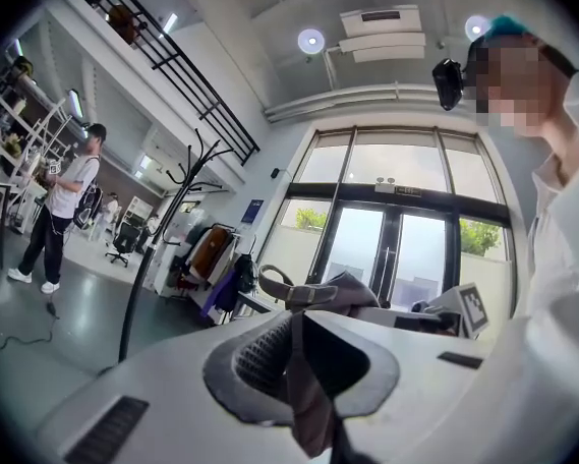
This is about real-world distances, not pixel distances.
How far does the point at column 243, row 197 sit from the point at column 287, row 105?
Around 8.2 ft
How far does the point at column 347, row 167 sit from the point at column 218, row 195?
Around 9.1 ft
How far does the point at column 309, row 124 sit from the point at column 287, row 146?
Around 2.6 ft
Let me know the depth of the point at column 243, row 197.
Around 9.1 ft
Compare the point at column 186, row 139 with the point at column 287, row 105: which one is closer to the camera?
The point at column 186, row 139
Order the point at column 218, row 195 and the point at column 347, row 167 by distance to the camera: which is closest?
The point at column 347, row 167
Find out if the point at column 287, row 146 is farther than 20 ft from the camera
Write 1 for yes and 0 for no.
0
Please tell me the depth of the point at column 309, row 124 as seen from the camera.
Around 9.9 ft
